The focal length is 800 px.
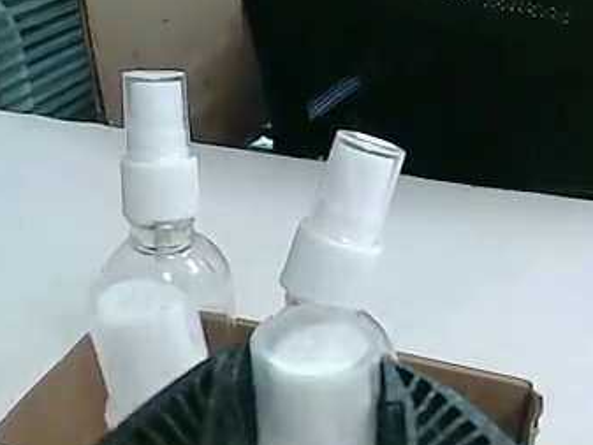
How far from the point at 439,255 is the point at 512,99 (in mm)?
195

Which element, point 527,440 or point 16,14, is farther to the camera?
point 16,14

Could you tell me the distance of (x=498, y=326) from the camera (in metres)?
0.368

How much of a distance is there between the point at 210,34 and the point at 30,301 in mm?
964

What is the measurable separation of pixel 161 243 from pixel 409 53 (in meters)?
0.378

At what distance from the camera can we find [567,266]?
40.8cm

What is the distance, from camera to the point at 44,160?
1.727 feet

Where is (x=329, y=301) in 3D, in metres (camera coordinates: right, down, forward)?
(0.008, 0.020, 0.199)

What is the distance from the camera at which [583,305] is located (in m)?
0.379

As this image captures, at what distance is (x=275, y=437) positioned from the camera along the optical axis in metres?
0.133

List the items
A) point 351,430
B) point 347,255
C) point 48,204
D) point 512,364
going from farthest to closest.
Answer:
point 48,204 > point 512,364 > point 347,255 > point 351,430

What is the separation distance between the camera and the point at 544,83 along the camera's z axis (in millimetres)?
546

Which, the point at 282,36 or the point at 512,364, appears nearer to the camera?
the point at 512,364

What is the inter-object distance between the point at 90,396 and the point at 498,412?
0.470 feet

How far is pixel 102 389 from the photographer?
11.58 inches

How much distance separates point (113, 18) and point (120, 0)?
1.09 inches

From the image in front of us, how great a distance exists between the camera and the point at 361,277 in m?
0.200

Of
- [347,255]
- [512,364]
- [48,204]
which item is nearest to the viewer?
[347,255]

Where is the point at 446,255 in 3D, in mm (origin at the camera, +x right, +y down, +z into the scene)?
(79, 18, 420)

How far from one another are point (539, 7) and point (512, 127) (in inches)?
4.13

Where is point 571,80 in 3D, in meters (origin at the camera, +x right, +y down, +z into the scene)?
(0.185, -0.096, 0.535)

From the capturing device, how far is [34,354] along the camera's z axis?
1.188 ft

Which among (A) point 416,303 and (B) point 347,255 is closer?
(B) point 347,255
